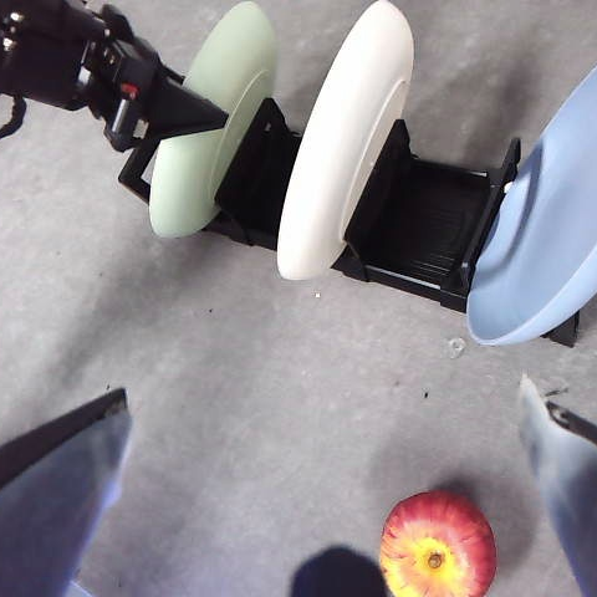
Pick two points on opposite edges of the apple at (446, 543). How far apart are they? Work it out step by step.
Real span ≈ 6.5 cm
Edge pixels: (382, 543), (494, 543)
Apparent span = 494 − 382 = 112 px
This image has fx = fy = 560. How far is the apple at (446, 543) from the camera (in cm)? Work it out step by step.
Depth = focal length × real span ÷ apparent span = 560 × 6.5 ÷ 112 = 32.5 cm
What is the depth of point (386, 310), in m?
0.46
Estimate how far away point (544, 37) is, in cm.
49.7
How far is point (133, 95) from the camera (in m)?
0.34
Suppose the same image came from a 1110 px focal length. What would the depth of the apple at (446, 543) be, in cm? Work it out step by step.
Depth = focal length × real span ÷ apparent span = 1110 × 6.5 ÷ 112 = 64.4 cm
